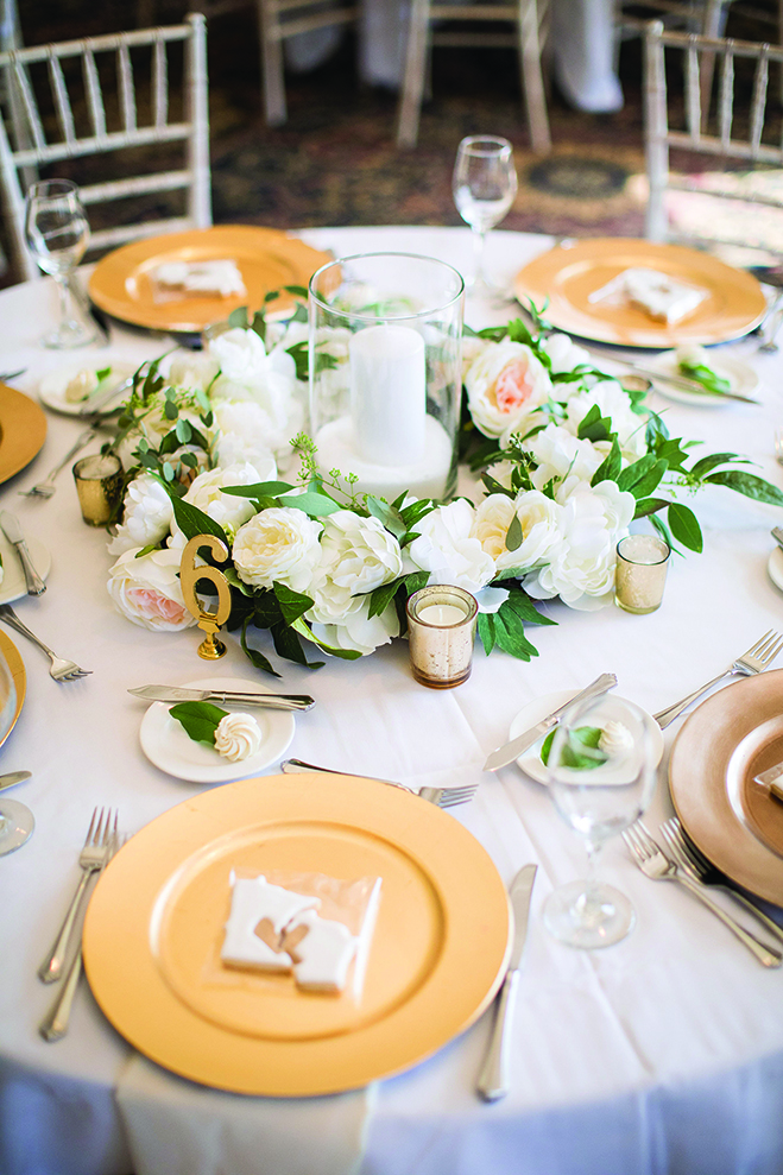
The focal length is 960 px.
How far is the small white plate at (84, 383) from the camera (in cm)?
147.2
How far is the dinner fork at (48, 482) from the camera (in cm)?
129.7
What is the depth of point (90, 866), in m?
0.797
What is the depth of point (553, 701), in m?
0.929
